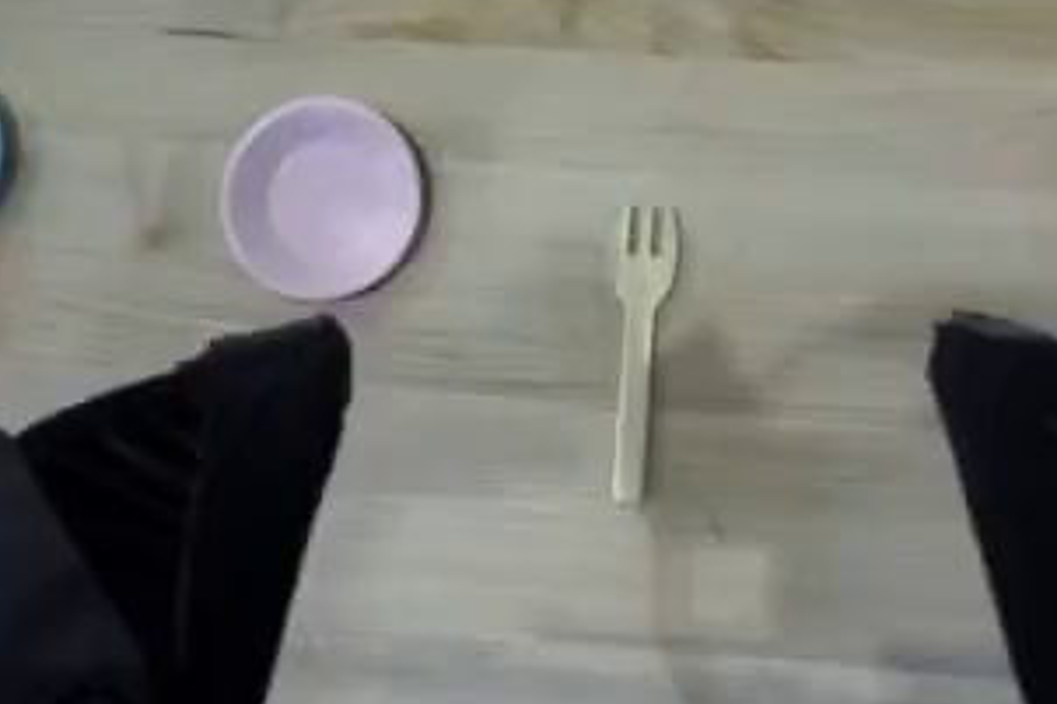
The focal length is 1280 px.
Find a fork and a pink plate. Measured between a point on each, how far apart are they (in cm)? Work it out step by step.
Fork: at (638, 348), depth: about 48.8 cm
Pink plate: at (330, 201), depth: about 50.1 cm
Offset across the image: about 13.3 cm
Depth offset = 50.1 - 48.8 = 1.3 cm
Straight-line distance = sqrt(offset across the image^2 + depth offset^2) = sqrt(13.3^2 + 1.3^2) = 13.4 cm
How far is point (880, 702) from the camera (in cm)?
46.9
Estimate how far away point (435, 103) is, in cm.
50.6
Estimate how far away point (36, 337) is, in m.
0.512
